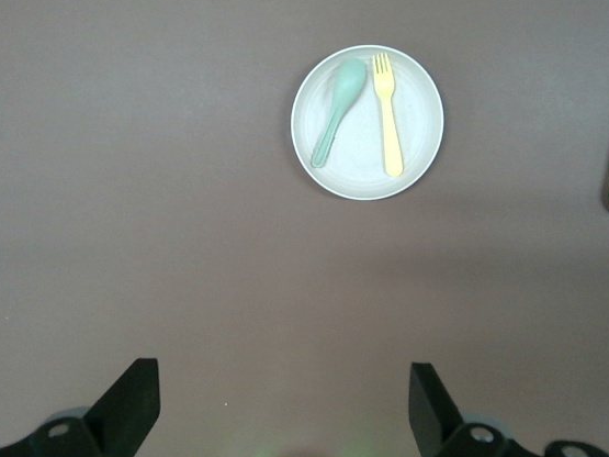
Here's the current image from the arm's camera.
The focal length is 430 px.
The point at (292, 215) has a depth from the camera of sixty-one centimetres.
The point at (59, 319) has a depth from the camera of sixty-seven centimetres.
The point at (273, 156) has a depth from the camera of sixty centimetres.
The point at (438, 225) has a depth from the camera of sixty centimetres.
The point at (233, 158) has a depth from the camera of sixty centimetres.
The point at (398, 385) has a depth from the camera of sixty-five centimetres.
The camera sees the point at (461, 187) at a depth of fifty-nine centimetres.
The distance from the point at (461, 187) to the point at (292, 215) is twenty-four centimetres.
